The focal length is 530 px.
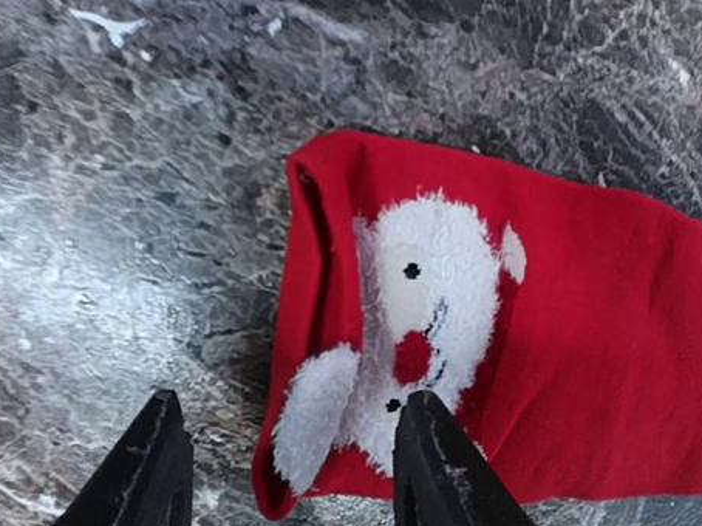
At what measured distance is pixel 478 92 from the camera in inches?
4.39

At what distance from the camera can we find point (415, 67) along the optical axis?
10.9 cm

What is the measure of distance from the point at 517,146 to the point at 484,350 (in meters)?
0.046

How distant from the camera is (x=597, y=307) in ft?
0.386

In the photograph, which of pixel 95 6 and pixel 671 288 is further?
pixel 671 288

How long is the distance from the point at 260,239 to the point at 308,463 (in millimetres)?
51

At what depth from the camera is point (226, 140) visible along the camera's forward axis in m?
0.107

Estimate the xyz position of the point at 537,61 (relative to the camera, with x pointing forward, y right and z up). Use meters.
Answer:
(0.112, 0.044, 0.046)

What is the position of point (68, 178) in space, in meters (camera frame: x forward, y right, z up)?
(0.104, -0.062, 0.018)

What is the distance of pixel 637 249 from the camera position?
0.117 m

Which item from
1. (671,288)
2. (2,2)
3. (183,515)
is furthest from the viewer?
(671,288)

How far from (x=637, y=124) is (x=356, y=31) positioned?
0.241 feet

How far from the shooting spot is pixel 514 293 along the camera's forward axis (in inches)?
4.53

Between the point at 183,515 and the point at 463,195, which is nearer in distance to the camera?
the point at 183,515

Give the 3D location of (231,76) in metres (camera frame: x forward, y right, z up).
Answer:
(0.105, -0.025, 0.039)

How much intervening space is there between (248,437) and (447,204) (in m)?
0.069

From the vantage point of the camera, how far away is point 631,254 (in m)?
0.117

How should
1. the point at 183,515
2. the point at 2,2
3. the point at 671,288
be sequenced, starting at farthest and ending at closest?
the point at 671,288 > the point at 2,2 > the point at 183,515

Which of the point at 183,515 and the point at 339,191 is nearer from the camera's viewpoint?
the point at 183,515

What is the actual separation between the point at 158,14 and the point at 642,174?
0.121 m

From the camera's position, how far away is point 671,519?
0.140m

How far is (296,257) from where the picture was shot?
10.6 centimetres

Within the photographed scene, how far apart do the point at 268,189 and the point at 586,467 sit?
0.356 feet
